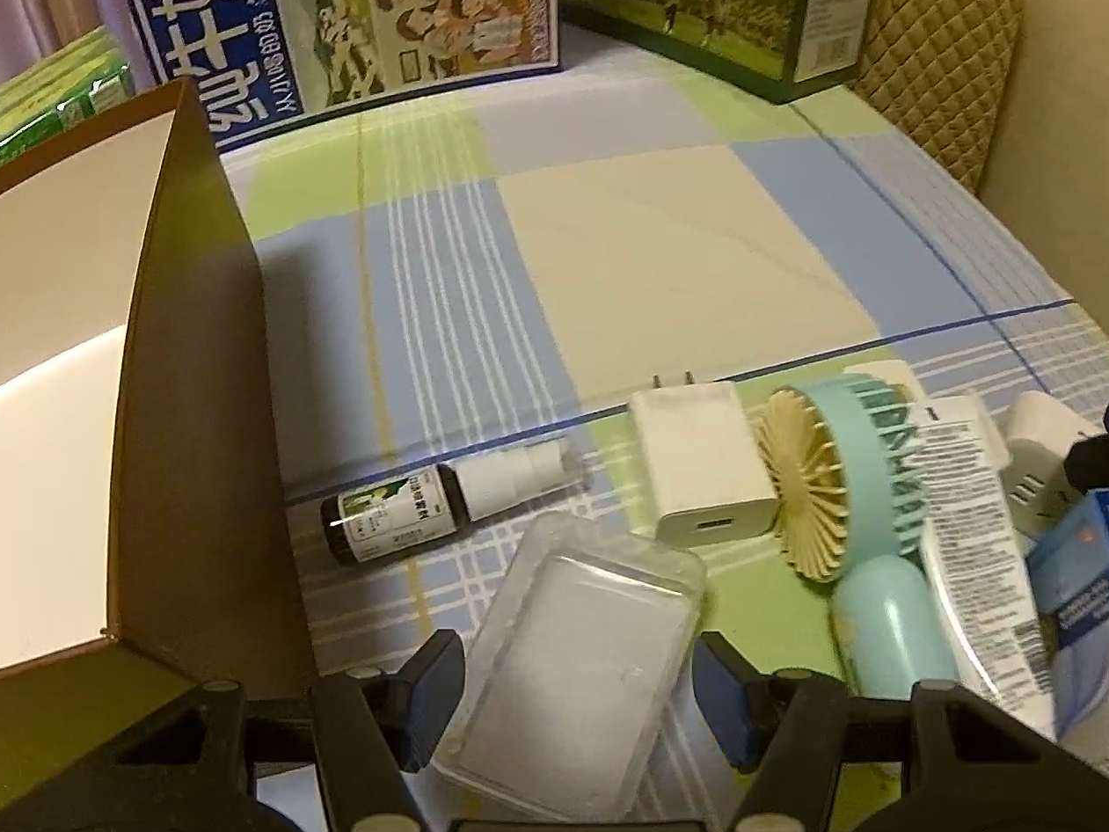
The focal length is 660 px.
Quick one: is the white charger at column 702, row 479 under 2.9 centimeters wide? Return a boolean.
False
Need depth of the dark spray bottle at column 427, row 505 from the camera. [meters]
The dark spray bottle at column 427, row 505 sits about 0.211 meters away.
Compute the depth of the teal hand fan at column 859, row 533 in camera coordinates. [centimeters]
Estimated at 17.4 centimeters.
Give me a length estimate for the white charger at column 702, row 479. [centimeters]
Estimated 5.7 centimeters.
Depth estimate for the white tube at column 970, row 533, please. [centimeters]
The camera is 19.0 centimeters from the white tube at column 970, row 533.
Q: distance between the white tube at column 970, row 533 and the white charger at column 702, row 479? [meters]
Looks like 0.094 meters.
